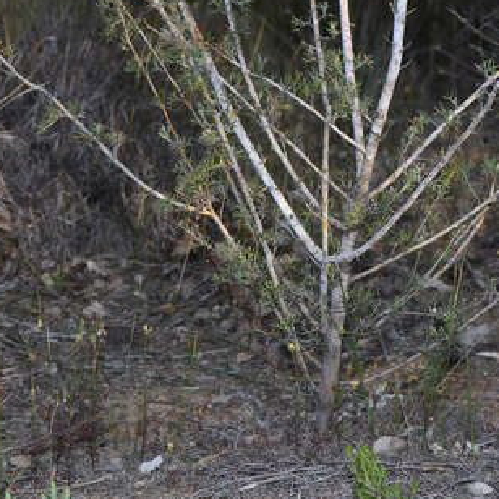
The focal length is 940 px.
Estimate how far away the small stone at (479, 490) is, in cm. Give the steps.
Edge pixels: (465, 487), (493, 491)
Real size ≈ 7.6 cm
Apparent size = √((493 - 465)² + (491 - 487)²) = 28 px
Depth = focal length × real size / apparent size = 940 × 7.6 / 28 = 255.1 cm
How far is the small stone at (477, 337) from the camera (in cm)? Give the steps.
Edge pixels: (458, 336), (492, 330)
Real size ≈ 12.6 cm
Apparent size = √((492 - 458)² + (336 - 330)²) = 35 px
Depth = focal length × real size / apparent size = 940 × 12.6 / 35 = 338.4 cm
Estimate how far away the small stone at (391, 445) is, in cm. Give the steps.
Edge pixels: (371, 446), (406, 446)
Real size ≈ 10.2 cm
Apparent size = 406 - 371 = 35 px
Depth = focal length × real size / apparent size = 940 × 10.2 / 35 = 273.9 cm
